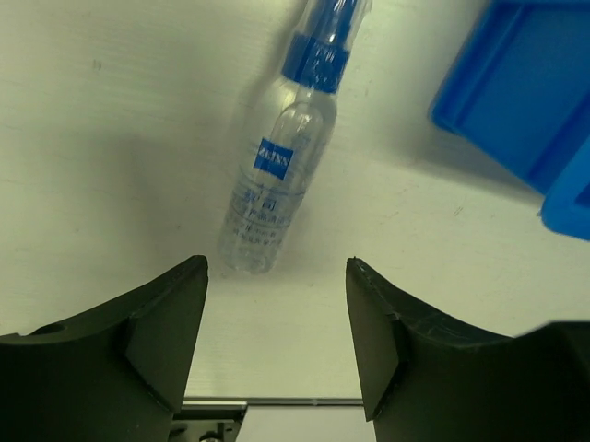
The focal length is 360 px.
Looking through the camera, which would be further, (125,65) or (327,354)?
(327,354)

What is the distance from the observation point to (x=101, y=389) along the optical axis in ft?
0.223

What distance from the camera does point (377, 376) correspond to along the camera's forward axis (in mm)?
95

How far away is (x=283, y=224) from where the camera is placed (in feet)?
0.537

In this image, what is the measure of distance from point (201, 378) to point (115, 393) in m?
0.220

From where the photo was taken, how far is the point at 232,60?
5.83 inches

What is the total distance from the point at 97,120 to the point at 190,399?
0.752 ft

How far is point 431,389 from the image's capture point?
6.0 cm

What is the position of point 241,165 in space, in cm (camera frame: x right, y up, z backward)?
(-2.0, 2.6, -15.7)

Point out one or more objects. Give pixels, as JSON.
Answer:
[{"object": "clear bottle", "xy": [277, 184]}]

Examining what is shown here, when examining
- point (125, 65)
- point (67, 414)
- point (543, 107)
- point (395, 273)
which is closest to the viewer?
point (67, 414)

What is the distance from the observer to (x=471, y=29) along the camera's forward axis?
15.5 centimetres

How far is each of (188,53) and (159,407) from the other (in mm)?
127

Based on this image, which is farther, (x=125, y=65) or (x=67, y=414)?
(x=125, y=65)

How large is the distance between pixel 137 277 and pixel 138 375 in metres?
0.134

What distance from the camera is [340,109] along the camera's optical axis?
16.7cm

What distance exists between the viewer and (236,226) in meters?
0.165

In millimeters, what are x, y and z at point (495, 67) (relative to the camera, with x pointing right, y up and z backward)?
(82, 62, -142)
